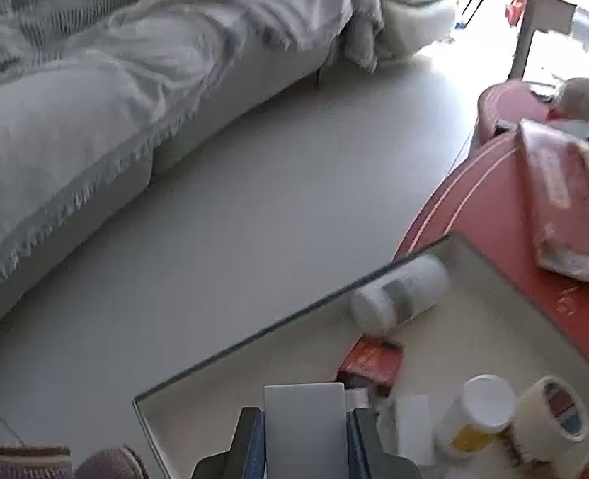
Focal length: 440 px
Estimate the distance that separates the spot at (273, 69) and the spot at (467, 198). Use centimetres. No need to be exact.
87cm

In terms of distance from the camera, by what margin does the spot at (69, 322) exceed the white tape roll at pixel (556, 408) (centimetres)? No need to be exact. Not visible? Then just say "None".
61cm

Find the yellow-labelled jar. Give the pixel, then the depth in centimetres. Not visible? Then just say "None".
(478, 410), 20cm

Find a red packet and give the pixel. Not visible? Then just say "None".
(372, 362)

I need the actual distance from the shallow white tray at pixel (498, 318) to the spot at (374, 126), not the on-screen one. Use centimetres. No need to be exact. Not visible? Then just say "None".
121cm

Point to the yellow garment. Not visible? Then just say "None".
None

